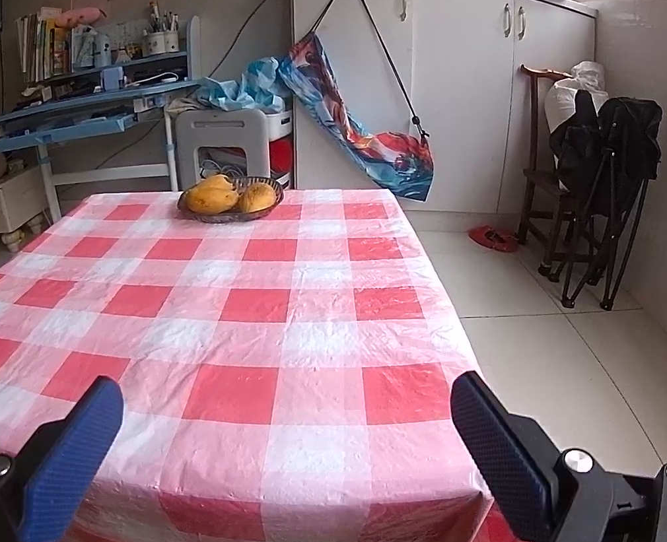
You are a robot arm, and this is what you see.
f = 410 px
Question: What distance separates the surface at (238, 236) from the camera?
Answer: about 46.7 cm

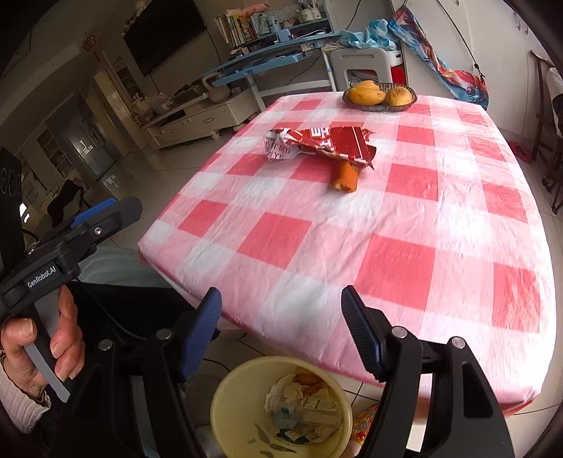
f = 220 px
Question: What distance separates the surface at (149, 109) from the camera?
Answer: about 181.4 cm

